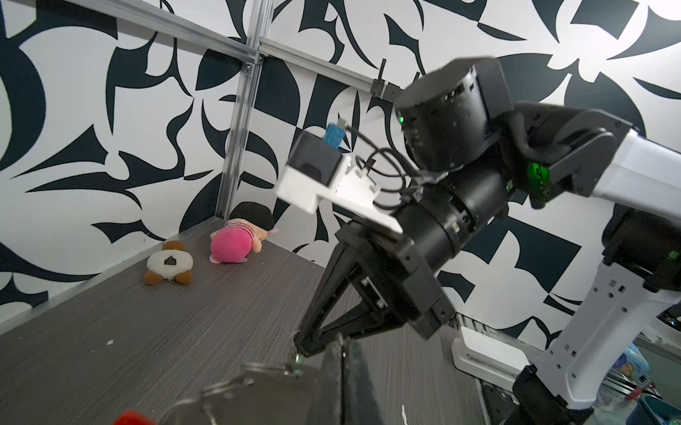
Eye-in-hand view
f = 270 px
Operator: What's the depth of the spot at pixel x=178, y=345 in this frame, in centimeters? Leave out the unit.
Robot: 42.9
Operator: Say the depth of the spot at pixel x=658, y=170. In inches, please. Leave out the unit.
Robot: 9.3
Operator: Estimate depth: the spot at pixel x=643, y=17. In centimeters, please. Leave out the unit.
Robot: 50.7
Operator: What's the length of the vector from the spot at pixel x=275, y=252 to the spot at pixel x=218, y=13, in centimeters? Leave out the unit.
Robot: 52.1
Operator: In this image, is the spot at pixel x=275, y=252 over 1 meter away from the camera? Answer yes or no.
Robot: No.
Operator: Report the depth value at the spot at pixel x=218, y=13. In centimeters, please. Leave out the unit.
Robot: 54.9
